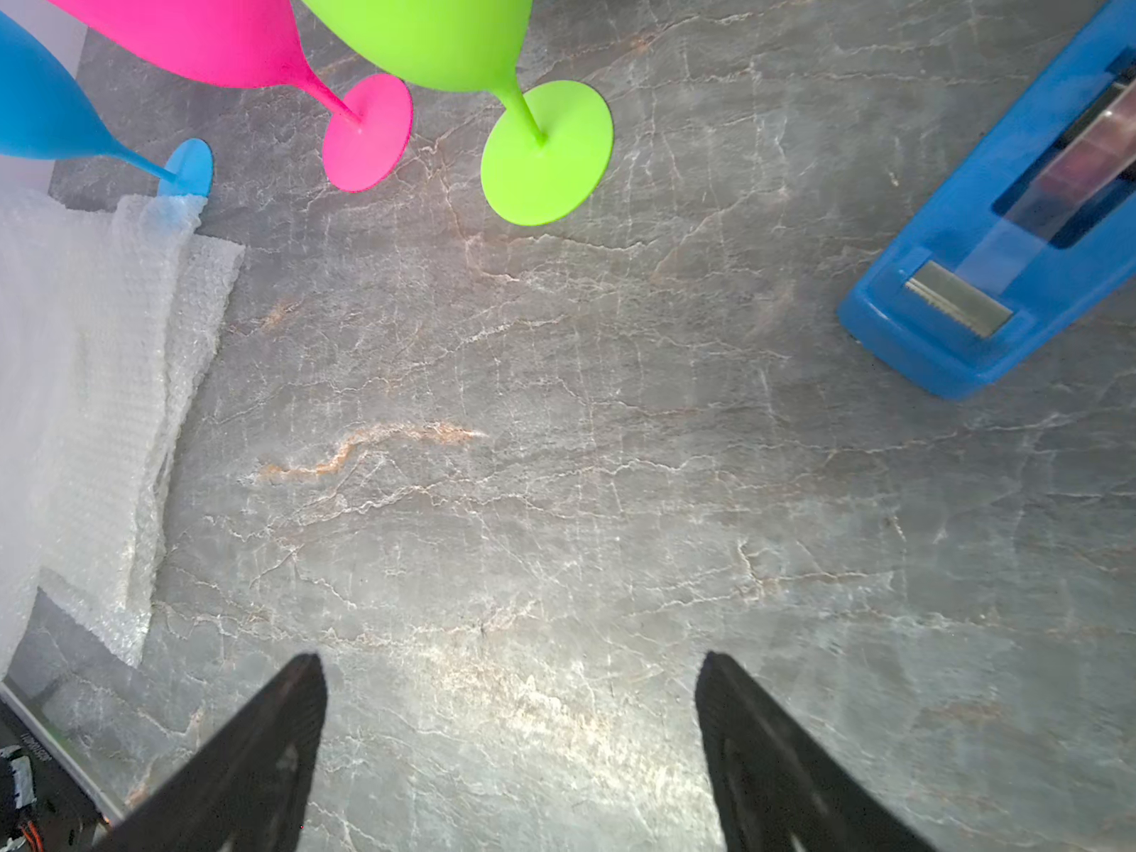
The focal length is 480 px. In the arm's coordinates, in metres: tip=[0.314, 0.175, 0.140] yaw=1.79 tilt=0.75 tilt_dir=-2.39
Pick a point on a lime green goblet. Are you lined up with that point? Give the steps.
Lime green goblet: at (448, 45)
Where the gripper would land if it went straight down: (633, 587)
Offset right in the image: about -0.035 m
Offset up in the image: about 0.172 m
Image right, in the arm's axes = (cos(yaw), sin(yaw)) = (cos(1.79), sin(1.79)) = (-0.217, 0.976)
Image up, in the arm's axes = (-sin(yaw), cos(yaw)) = (-0.976, -0.217)
Move = offset right * image right + offset up * image up = -0.035 * (-0.217, 0.976) + 0.172 * (-0.976, -0.217) = (-0.160, -0.071) m
Target = tip + move = (0.314, 0.175) + (-0.160, -0.071) = (0.154, 0.104) m
Distance to move = sqrt((-0.160)^2 + (-0.071)^2) = 0.175 m
Lined up (within 0.02 m)? 0.175 >= 0.02, so no
